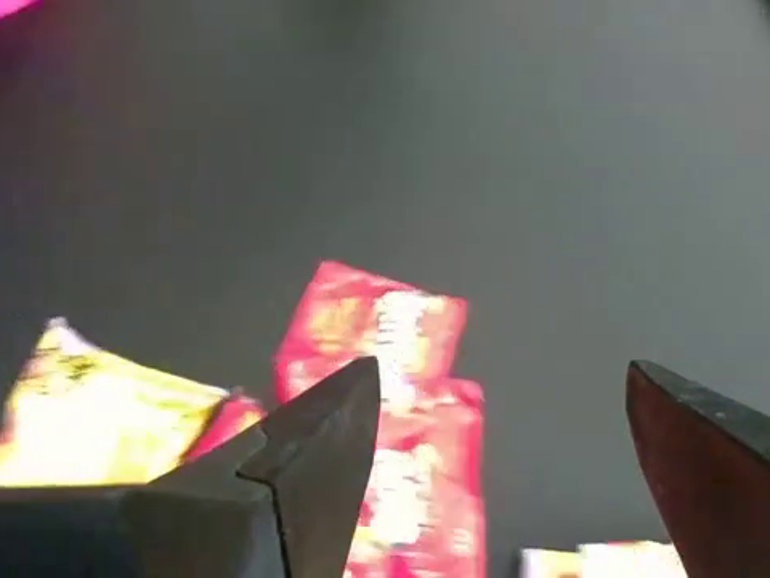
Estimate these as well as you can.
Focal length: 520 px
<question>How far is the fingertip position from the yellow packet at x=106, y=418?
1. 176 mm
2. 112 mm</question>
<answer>1. 176 mm</answer>
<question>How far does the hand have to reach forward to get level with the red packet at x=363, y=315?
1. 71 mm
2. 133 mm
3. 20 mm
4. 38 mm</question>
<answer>2. 133 mm</answer>
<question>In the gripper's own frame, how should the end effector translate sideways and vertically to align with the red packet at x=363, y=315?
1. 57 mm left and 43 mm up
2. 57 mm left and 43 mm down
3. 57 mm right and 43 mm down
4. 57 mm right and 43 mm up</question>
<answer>2. 57 mm left and 43 mm down</answer>
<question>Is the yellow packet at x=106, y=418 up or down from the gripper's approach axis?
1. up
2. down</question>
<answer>2. down</answer>
